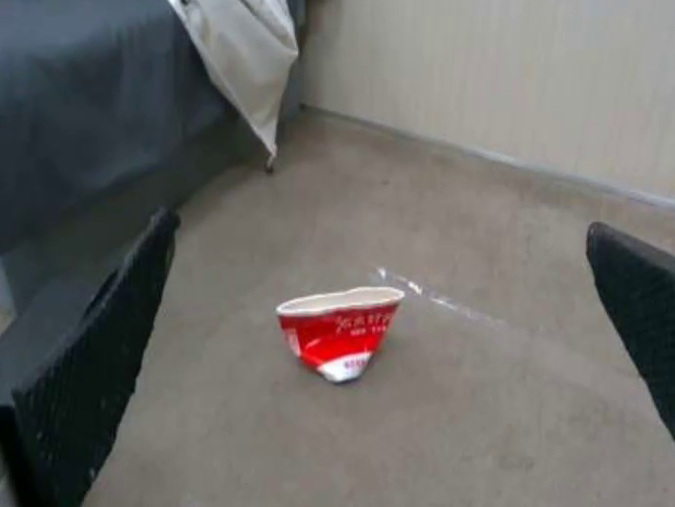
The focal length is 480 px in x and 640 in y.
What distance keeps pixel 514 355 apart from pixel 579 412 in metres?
0.095

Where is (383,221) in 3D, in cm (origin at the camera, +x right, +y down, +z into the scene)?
(8.3, -4.3, 87.2)

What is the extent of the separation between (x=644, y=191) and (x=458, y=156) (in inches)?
14.22

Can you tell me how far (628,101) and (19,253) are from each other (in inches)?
39.88

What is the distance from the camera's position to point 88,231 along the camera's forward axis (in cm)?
73.8

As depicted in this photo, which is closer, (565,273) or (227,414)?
(227,414)

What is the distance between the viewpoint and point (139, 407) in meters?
0.586

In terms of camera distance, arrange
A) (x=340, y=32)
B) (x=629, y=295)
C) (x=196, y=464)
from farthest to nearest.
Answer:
(x=340, y=32) → (x=196, y=464) → (x=629, y=295)

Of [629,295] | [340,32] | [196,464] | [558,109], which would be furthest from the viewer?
[340,32]

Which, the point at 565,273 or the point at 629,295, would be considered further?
the point at 565,273

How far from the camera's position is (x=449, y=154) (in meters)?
1.057

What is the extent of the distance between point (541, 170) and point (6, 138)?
921 mm

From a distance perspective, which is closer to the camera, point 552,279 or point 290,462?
point 290,462

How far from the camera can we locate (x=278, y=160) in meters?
1.030

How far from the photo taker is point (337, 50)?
1.124 metres

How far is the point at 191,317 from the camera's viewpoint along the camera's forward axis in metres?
0.696

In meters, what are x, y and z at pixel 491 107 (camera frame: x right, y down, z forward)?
(0.321, -0.229, 1.005)

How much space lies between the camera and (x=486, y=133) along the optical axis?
102.9cm

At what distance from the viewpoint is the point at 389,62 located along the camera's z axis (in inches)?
42.35

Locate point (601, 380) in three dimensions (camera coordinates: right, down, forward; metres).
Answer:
(0.337, 0.122, 0.611)

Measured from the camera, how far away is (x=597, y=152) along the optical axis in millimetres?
936

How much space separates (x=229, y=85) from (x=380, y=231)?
0.324 metres

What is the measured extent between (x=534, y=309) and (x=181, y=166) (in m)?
0.618
